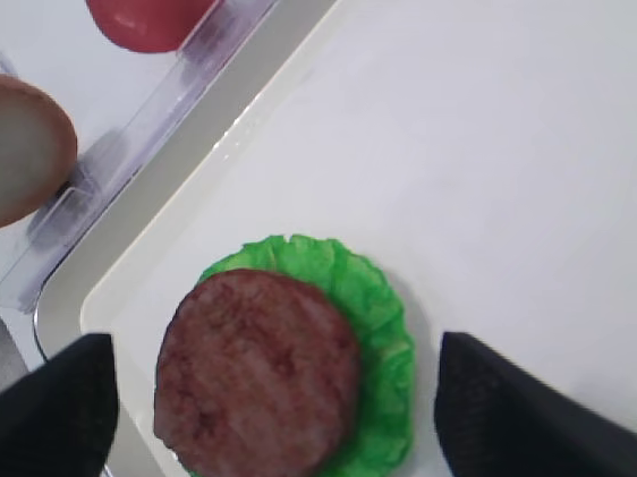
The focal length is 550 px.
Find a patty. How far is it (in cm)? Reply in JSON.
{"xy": [257, 373], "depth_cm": 21.1}
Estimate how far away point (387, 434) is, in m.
0.21
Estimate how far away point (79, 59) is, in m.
0.36
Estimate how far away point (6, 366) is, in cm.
169.7
